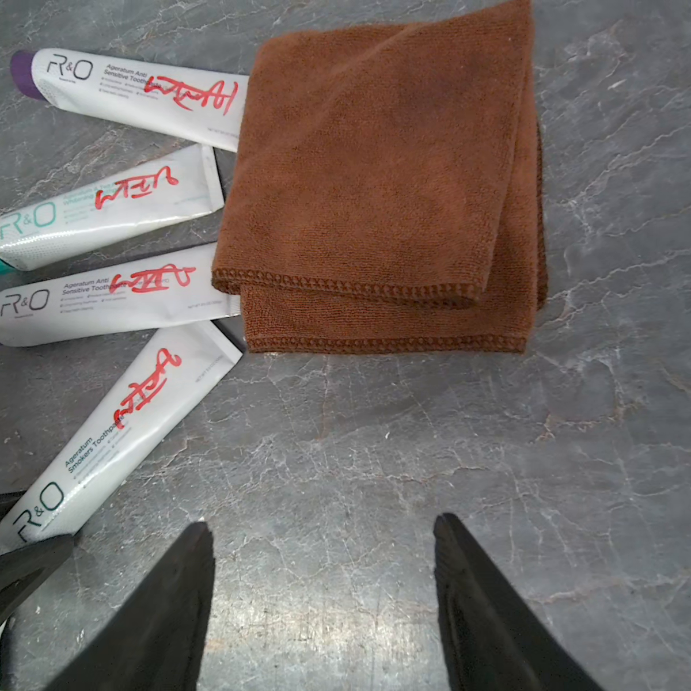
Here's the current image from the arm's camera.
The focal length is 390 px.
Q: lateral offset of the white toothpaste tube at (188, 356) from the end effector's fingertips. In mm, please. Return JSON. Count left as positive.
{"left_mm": 79}

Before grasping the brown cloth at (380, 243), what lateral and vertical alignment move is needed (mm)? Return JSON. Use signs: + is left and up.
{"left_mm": -27, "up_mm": 43}

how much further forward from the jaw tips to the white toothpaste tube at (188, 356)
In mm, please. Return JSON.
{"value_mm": 135}

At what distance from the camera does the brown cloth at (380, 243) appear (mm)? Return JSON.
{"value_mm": 183}

